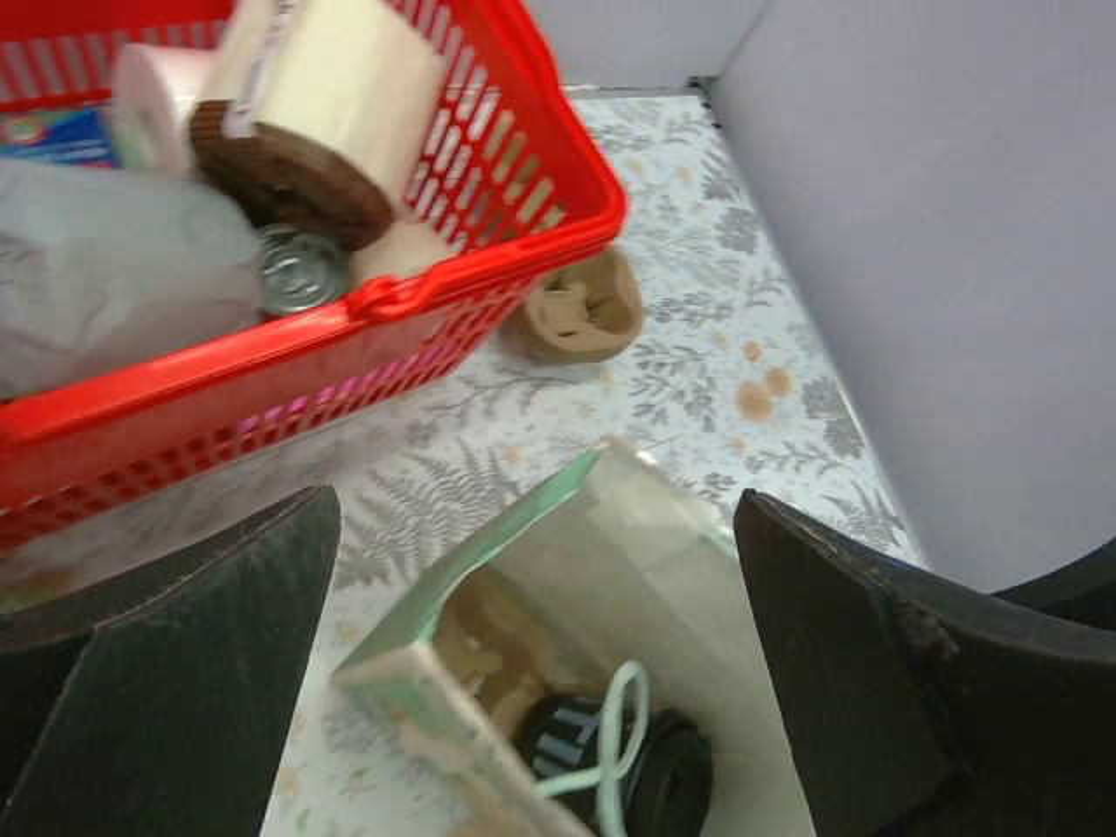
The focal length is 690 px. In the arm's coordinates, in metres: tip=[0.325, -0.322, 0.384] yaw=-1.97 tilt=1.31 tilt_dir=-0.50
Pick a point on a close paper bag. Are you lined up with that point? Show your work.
Close paper bag: pixel (611, 567)
Where the gripper would land if lowered vertically: (339, 651)
Offset right in the picture ≈ 0.099 m
Offset up in the picture ≈ 0.026 m
Picture right, in the arm's axes = (cos(yaw), sin(yaw)) = (cos(-1.97), sin(-1.97)) = (-0.389, -0.921)
Picture up, in the arm's axes = (-sin(yaw), cos(yaw)) = (0.921, -0.389)
Move = offset right × picture right + offset up × picture up = 0.099 × (-0.389, -0.921) + 0.026 × (0.921, -0.389) = (-0.015, -0.101) m
Goal = tip + move = (0.325, -0.322) + (-0.015, -0.101) = (0.310, -0.423) m
Length of the move = √((-0.015)² + (-0.101)²) = 0.102 m
Lined up (within 0.02 m)? 0.102 ≥ 0.02, so no
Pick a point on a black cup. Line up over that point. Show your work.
Black cup: pixel (668, 785)
Where the gripper would land if lowered vertically: (339, 651)
Offset right in the picture ≈ 0.161 m
Offset up in the picture ≈ -0.072 m
Picture right, in the arm's axes = (cos(yaw), sin(yaw)) = (cos(-1.97), sin(-1.97)) = (-0.389, -0.921)
Picture up, in the arm's axes = (-sin(yaw), cos(yaw)) = (0.921, -0.389)
Move = offset right × picture right + offset up × picture up = 0.161 × (-0.389, -0.921) + (-0.072) × (0.921, -0.389) = (-0.129, -0.120) m
Goal = tip + move = (0.325, -0.322) + (-0.129, -0.120) = (0.196, -0.442) m
Length of the move = √((-0.129)² + (-0.120)²) = 0.176 m
Already lined up (within 0.02 m)? 0.176 ≥ 0.02, so no
